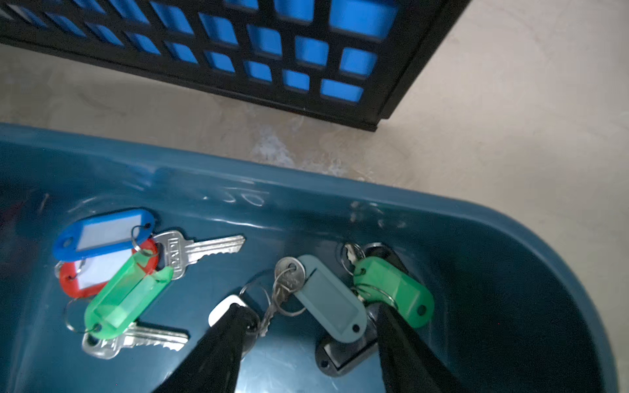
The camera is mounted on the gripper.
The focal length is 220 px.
Suppose the gripper grabbed at its current spot and missed the key near (138, 334); from the camera's view, was the miss to the right or left of the key near (138, 334)?
A. left B. right
B. right
Scrolling through this picture from its upper end, which of the green tag near (376, 273) or the key near (138, 334) do you come across first?
A. the green tag B. the key
A. the green tag
Putting the green tag near (376, 273) and the key near (138, 334) in a lunchbox without changing their sideways order in the image, on which side does the green tag near (376, 273) end up: left or right?
A. left B. right
B. right
